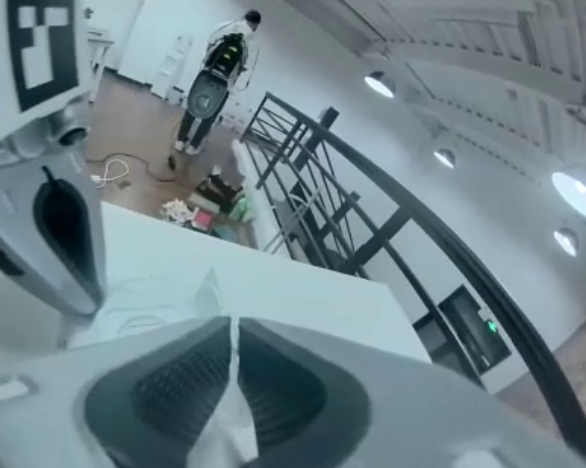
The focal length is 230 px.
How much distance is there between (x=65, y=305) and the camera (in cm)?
9.8

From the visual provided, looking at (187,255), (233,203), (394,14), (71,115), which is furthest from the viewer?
(394,14)

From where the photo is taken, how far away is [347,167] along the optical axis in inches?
189.52

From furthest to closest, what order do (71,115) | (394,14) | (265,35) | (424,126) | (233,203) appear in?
1. (424,126)
2. (265,35)
3. (394,14)
4. (233,203)
5. (71,115)

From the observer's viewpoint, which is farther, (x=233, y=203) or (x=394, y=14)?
(x=394, y=14)

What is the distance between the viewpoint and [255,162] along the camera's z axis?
9.113ft

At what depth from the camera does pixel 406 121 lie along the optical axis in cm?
487.9

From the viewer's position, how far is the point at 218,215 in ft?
6.087

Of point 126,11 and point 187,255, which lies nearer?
point 187,255

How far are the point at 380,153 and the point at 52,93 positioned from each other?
589.5 centimetres

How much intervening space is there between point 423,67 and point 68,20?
15.830 ft

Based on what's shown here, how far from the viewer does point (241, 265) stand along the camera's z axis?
361 millimetres

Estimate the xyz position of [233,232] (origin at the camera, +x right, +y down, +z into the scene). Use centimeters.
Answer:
(-47.7, -0.6, 183.1)

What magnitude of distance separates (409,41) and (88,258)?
176.00 inches

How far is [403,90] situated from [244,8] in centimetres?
363.1

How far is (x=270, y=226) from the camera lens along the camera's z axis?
1954 millimetres

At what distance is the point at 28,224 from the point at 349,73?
5.066m

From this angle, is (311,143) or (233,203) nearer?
(233,203)

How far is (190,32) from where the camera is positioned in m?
2.656

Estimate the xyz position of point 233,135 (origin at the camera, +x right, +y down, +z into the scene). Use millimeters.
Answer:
(-995, -1738, 3698)

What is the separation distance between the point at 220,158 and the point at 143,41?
2.648m

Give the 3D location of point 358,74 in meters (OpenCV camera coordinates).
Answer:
(1.434, -3.036, 3.943)

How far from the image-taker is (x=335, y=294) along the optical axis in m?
0.469
